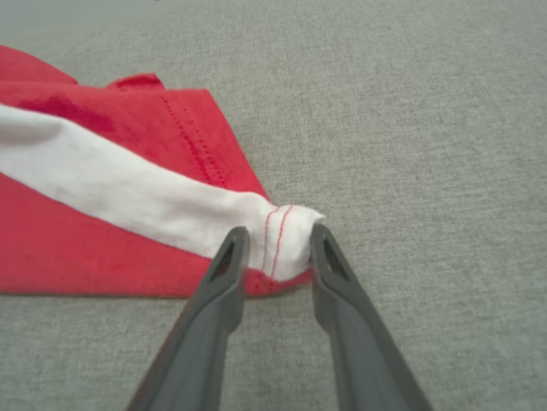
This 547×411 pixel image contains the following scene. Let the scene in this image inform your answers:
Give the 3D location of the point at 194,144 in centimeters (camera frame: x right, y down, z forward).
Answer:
(-3.0, -2.3, 12.2)

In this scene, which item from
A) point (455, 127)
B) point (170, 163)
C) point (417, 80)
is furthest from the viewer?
point (417, 80)

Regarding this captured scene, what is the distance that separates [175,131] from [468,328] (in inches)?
4.67

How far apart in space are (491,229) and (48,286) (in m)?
0.156

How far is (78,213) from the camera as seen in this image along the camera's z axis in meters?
0.114

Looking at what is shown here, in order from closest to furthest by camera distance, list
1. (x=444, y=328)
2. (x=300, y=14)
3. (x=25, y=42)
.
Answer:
(x=444, y=328), (x=300, y=14), (x=25, y=42)

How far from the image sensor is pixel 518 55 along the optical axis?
0.171 meters

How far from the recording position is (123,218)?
0.111 metres

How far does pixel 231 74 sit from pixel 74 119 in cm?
9.4

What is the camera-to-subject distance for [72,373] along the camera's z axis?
99mm

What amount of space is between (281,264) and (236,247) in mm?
19

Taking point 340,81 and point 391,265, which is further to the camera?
point 340,81

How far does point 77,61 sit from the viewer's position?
220 mm

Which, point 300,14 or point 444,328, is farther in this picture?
point 300,14

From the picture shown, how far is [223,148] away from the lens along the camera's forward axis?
0.408ft

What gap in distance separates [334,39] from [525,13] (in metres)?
0.124

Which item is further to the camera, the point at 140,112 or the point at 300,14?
the point at 300,14

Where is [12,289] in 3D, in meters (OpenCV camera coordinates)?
(-0.095, 0.030, 0.112)

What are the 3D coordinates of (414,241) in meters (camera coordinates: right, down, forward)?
(0.049, 0.012, 0.113)

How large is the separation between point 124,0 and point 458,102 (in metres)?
0.641

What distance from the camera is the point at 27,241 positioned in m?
0.112

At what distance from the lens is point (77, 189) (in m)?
0.111

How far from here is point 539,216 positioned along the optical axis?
0.113 m
